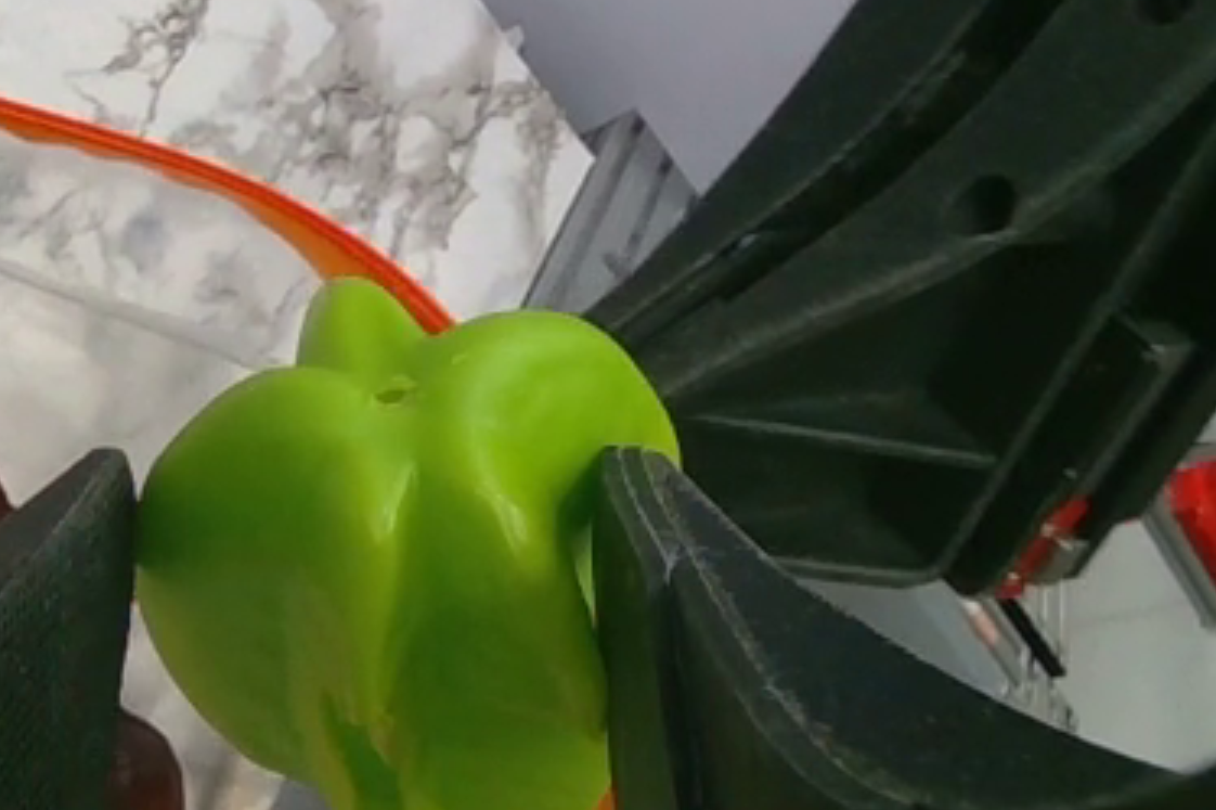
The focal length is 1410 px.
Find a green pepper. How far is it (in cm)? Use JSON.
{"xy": [369, 496], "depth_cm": 12.4}
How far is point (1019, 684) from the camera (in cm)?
96.7
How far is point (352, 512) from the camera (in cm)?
12.4
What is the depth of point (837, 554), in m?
0.21
